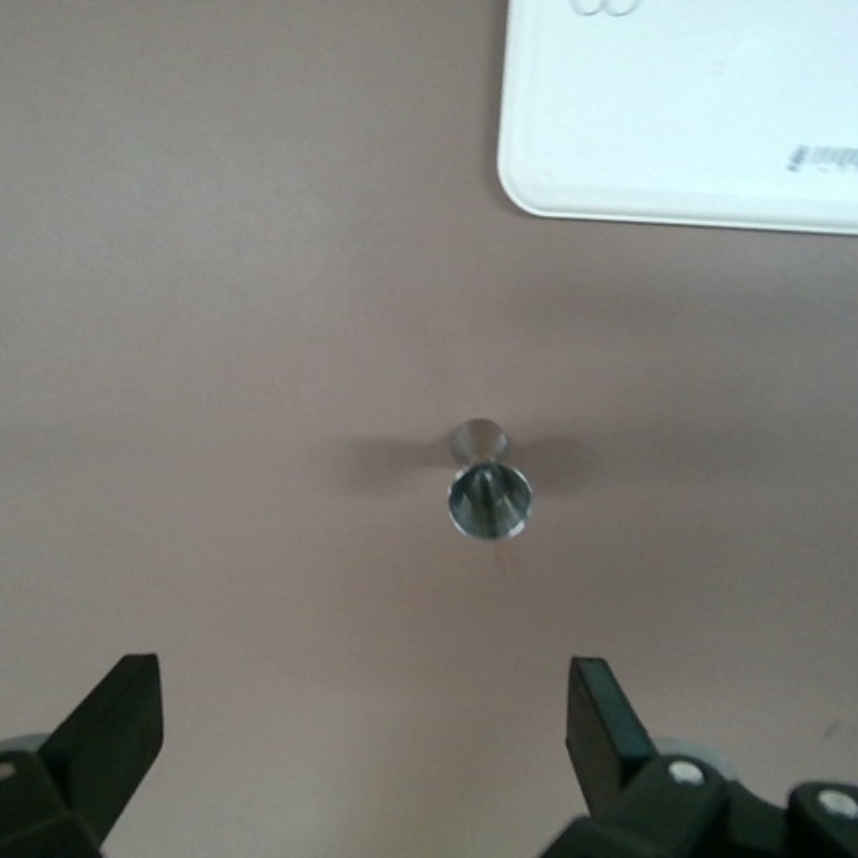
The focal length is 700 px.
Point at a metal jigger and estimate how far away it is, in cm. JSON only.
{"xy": [492, 496], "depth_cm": 39.4}
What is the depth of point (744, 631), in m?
0.538
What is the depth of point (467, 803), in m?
0.583
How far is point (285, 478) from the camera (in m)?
0.512
